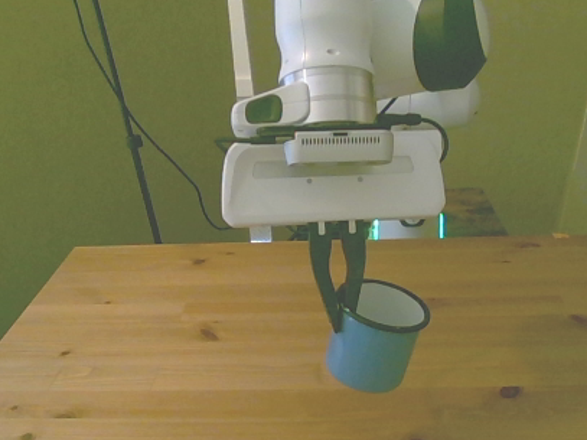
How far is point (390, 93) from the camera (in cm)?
56.9
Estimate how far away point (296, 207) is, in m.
0.498
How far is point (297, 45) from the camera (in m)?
0.483
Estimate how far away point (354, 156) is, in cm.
50.6
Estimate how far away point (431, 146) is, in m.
0.511
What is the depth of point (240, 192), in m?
0.492
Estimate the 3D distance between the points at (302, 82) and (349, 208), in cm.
11.3
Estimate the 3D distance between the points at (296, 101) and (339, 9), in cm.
8.4
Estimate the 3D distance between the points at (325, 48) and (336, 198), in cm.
12.4
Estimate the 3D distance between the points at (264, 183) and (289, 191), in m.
0.022
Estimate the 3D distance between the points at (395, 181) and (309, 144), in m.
0.083
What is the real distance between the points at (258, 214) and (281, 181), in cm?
3.5
